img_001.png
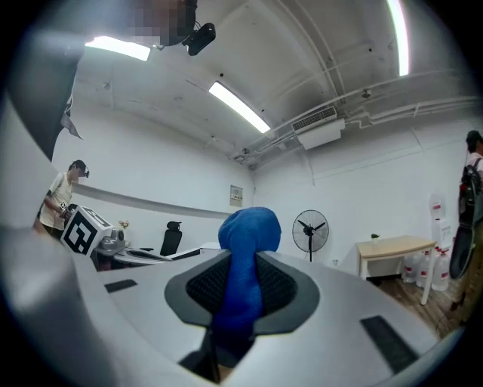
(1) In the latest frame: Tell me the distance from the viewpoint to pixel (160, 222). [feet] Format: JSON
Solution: {"answer_ft": 6.0}
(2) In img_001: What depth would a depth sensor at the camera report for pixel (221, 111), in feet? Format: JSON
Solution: {"answer_ft": 6.7}
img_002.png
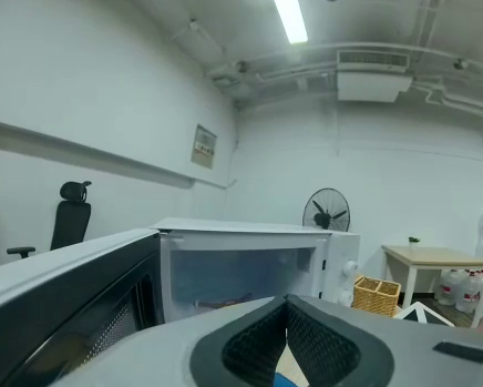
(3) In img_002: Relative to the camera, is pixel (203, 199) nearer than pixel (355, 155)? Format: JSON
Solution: {"answer": false}
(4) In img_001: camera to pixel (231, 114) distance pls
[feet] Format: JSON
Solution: {"answer_ft": 6.9}
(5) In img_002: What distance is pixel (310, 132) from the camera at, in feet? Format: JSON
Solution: {"answer_ft": 7.9}
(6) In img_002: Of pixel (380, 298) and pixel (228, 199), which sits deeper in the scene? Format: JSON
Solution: {"answer": "pixel (228, 199)"}
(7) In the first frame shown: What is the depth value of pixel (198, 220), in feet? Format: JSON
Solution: {"answer_ft": 7.7}
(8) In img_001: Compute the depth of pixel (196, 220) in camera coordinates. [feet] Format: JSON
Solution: {"answer_ft": 7.7}
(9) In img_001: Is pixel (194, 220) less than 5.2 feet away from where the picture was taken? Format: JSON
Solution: {"answer": false}
